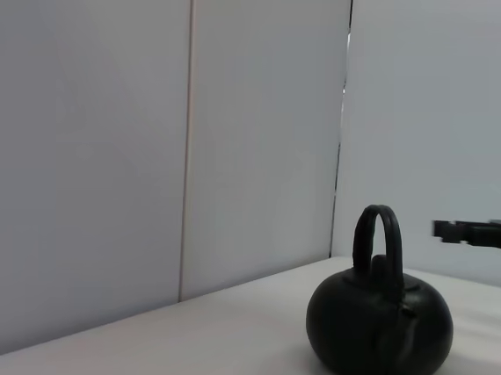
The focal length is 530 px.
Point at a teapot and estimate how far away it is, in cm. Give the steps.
Location: (379, 329)
Opposite edges: (310, 343), (419, 279)
Size in pixels = sqrt((419 - 310)**2 + (343 - 279)**2) = 126 px
Physical size ~ 11.6 cm
Distance = focal length * physical size / size in pixels = 530 * 11.6 / 126 = 48.8 cm
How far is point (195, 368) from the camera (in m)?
0.49
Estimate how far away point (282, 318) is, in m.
0.64
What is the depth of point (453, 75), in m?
0.88
